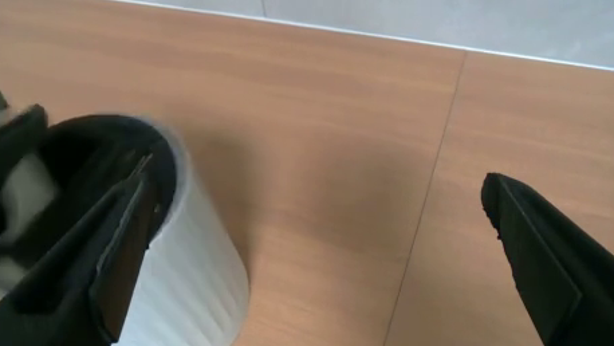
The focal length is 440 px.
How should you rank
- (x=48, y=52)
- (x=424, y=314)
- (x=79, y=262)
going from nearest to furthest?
(x=79, y=262), (x=424, y=314), (x=48, y=52)

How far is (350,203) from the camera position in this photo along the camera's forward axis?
51.2cm

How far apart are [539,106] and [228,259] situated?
0.45 metres

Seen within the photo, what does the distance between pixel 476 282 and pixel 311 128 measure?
0.28m

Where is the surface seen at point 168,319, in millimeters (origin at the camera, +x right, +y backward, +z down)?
(-99, -301, 104)

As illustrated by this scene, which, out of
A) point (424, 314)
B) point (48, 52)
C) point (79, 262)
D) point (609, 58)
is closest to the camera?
point (79, 262)

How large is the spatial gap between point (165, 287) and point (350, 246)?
236 mm

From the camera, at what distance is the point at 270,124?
0.61 metres

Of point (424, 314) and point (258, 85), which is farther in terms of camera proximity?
point (258, 85)

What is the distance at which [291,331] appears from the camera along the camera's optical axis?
0.41 meters

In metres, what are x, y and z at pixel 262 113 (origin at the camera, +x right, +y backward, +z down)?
(-0.065, -0.622, -0.083)

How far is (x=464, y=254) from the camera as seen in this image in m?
0.46

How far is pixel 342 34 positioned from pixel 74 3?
0.54m

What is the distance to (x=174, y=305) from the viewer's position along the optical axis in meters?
0.30

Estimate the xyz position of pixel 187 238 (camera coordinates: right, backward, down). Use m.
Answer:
(-0.080, -0.284, 0.043)

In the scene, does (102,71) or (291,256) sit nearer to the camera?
(291,256)

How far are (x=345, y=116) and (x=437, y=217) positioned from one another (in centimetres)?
19.4

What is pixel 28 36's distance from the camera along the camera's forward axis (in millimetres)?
814

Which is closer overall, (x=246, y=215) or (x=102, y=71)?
(x=246, y=215)

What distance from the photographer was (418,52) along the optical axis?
2.105 ft

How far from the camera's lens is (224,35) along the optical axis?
72.1 cm

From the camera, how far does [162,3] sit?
76.6cm

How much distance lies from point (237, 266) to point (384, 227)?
0.580 feet
